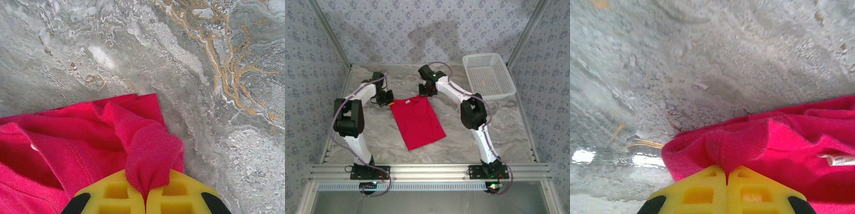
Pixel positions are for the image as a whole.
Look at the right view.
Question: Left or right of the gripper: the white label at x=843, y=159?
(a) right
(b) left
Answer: (a)

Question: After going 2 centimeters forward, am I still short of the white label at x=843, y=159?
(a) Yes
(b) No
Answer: (a)

